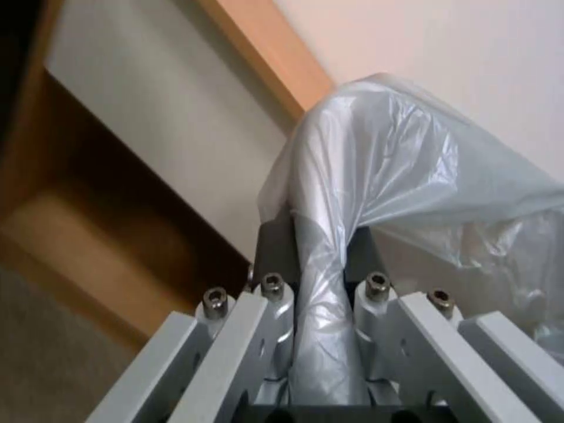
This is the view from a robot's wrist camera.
> From the camera's point of view, which is nearer: the surface at (75, 275) or the surface at (94, 30)?
surface at (94, 30)
> Depth estimate for the surface at (356, 155), please. Report lengths in cm. Round it. Leave out the unit.
12
> distance from the surface at (160, 273) to the surface at (14, 171) (cm)? Round it. Leave out the unit.
24
> Find which of the surface at (160, 273) and the surface at (152, 101) lies farther from the camera.
surface at (160, 273)
> Is the camera closer to the surface at (23, 279) than to the surface at (14, 171)?
nope
> What's the straight distance from the surface at (94, 30) over to the surface at (356, 155) (cm)? Round it. Leave out the unit.
28
